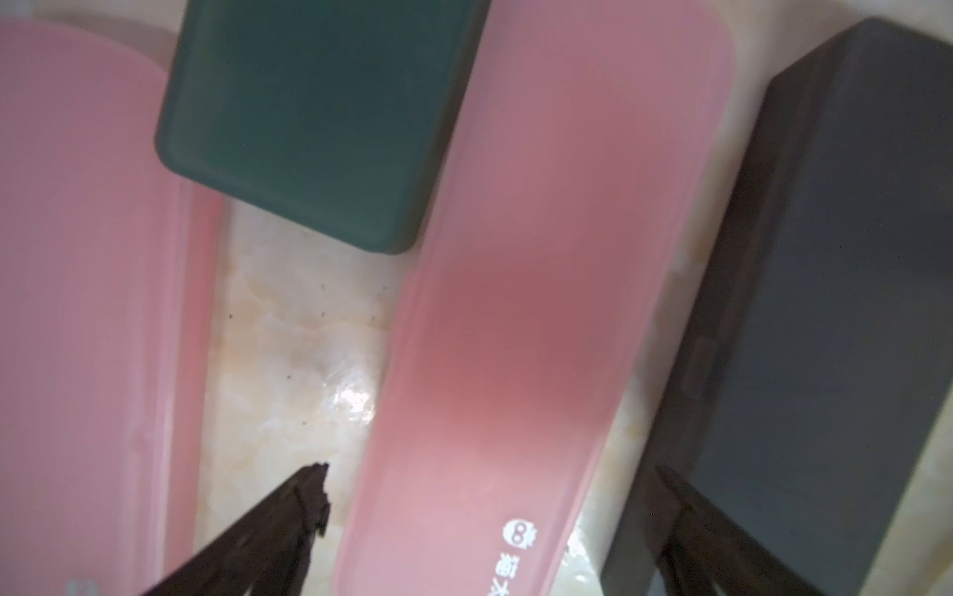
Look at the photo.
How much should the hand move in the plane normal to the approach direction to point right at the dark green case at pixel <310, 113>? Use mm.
To center the dark green case at pixel <310, 113> on the tool axis, the gripper moves 47 mm left and 88 mm up.
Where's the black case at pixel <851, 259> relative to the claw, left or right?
I'd say right.
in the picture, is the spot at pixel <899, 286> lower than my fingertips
No.
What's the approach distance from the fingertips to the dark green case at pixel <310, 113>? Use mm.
Around 40 mm forward.
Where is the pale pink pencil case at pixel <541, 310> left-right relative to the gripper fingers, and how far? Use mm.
20 mm right.
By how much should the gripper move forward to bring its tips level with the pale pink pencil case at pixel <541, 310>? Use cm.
The pale pink pencil case at pixel <541, 310> is 3.6 cm ahead.
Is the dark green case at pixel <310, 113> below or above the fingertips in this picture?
In the picture, the dark green case at pixel <310, 113> is above the fingertips.
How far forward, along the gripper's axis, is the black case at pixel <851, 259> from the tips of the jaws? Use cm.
2.9 cm along the approach axis.
